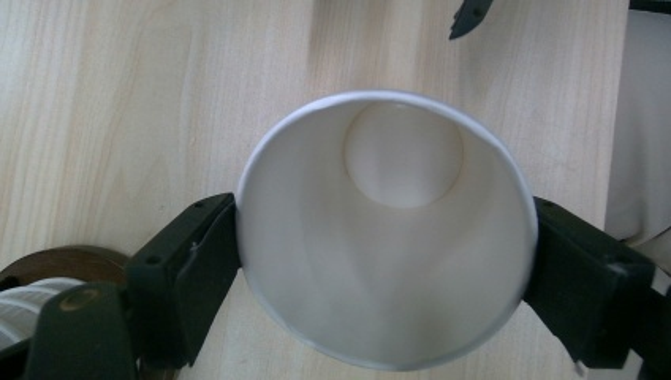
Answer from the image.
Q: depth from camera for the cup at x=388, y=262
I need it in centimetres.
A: 12.7
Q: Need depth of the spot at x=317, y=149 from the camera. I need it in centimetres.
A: 12.7
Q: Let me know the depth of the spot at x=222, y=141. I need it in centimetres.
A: 18.5
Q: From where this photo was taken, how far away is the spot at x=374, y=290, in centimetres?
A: 11.2
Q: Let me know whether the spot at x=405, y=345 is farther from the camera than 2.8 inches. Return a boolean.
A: true
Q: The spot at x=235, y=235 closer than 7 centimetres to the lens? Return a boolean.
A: false
